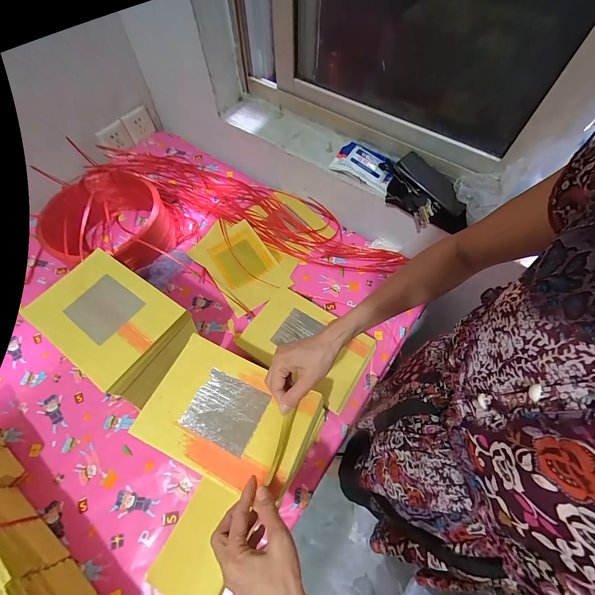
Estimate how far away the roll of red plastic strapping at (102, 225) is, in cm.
74.3
